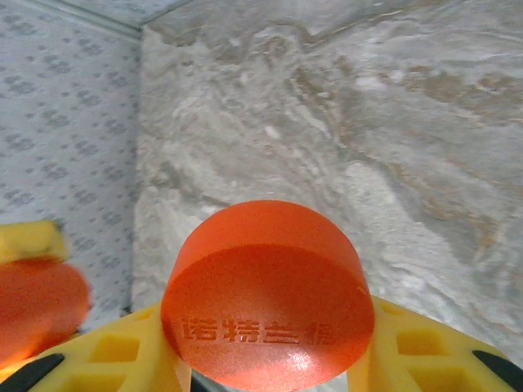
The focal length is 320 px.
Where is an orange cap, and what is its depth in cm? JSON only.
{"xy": [267, 310], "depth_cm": 7.4}
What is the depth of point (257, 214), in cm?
7.9
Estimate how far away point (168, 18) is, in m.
0.667
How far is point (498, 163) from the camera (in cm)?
28.7
